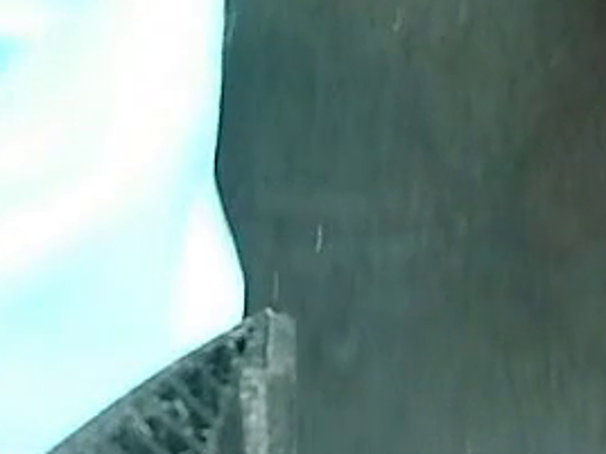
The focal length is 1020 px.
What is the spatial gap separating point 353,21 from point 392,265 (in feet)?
0.15

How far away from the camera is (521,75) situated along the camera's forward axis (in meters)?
0.18

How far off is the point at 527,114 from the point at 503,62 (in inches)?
0.41

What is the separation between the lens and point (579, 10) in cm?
18.1

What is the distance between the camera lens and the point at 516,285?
18.5 cm

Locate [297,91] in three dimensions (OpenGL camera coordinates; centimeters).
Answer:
(-0.1, 2.5, -18.5)

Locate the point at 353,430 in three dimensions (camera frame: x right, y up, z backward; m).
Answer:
(0.009, -0.038, -0.190)

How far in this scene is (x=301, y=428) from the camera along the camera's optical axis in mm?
190

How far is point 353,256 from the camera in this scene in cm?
18.7

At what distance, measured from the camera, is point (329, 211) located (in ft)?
0.61

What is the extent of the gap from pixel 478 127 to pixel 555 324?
0.04 m

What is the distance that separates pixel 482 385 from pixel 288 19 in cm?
7.6

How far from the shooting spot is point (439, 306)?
0.613 ft

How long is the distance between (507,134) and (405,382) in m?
0.05

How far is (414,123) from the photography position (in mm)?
184

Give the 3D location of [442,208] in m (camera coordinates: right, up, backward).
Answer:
(0.025, 0.003, -0.185)

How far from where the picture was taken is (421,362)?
0.19 meters
